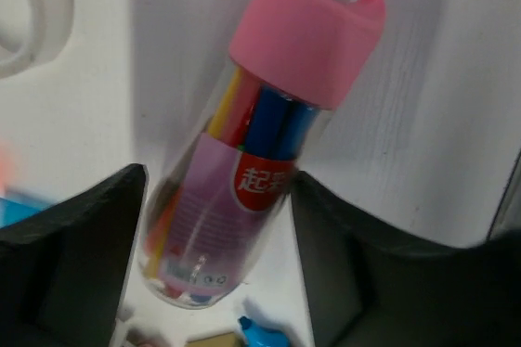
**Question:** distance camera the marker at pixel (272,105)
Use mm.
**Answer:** around 114 millimeters

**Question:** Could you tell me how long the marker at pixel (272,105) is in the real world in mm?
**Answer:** around 21 millimeters

